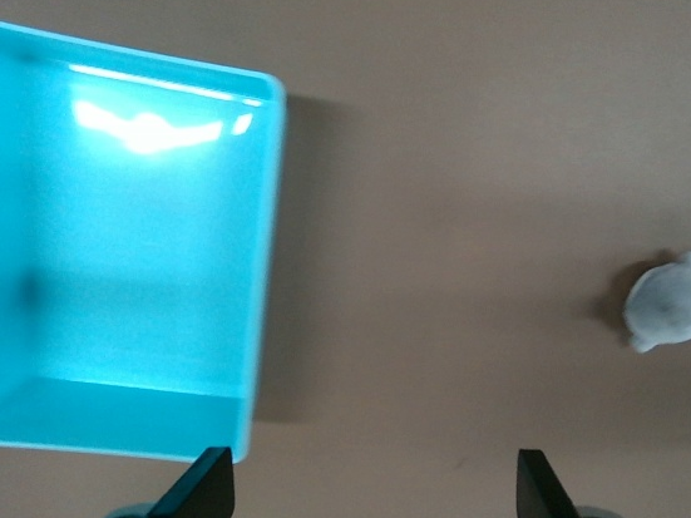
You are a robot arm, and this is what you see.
Q: Turning the photo upside down by flipping it top to bottom, on which side would the pale plush toy appear, right or left?
A: right
Q: Which side of the frame, right or left, is free of the pale plush toy?
A: left
